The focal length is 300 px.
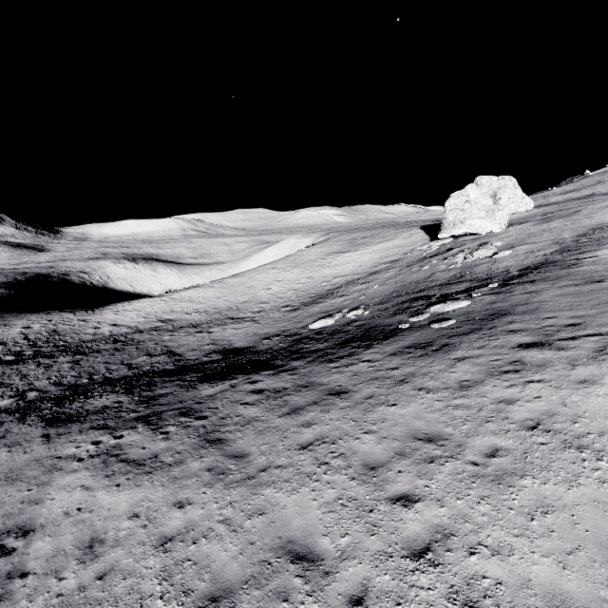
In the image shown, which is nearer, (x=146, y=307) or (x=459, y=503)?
(x=459, y=503)

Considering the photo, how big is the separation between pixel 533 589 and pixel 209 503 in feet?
23.1

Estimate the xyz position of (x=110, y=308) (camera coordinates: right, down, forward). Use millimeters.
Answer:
(-29432, 651, 46281)

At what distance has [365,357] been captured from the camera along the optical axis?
45.3 feet

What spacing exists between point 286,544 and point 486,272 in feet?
70.2

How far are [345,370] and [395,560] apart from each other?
777cm

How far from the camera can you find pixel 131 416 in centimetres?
1478

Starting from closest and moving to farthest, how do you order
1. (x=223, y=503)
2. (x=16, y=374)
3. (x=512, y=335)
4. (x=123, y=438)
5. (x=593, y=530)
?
1. (x=593, y=530)
2. (x=223, y=503)
3. (x=512, y=335)
4. (x=123, y=438)
5. (x=16, y=374)

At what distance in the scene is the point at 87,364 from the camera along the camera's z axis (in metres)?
25.5

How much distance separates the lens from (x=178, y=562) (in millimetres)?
6766

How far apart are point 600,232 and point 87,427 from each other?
117ft

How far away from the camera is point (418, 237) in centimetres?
4653

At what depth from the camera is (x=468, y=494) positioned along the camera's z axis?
6367 mm

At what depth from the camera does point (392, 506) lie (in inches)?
260

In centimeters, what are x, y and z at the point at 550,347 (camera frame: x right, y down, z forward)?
(822, 144, 1014)

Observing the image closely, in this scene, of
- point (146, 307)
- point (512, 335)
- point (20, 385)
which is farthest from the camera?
point (146, 307)

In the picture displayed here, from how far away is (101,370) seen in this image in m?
23.7

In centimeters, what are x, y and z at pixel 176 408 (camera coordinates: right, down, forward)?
(-606, 498, 1443)

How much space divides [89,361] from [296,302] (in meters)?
20.3

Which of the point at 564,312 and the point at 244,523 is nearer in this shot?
the point at 244,523

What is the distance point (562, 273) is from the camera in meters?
16.8

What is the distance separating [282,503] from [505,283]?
17635 millimetres

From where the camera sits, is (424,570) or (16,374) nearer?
(424,570)
